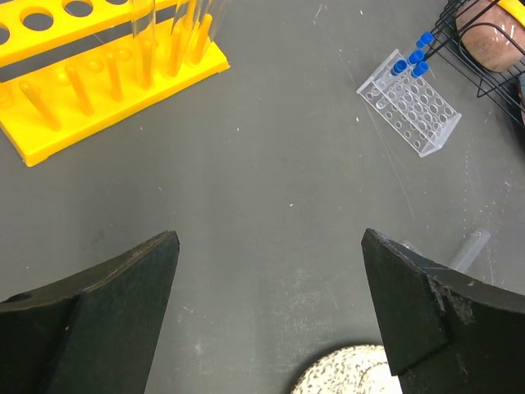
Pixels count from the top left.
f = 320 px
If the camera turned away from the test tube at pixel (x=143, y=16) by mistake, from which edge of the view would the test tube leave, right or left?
left
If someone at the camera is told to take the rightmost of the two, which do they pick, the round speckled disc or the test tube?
the round speckled disc
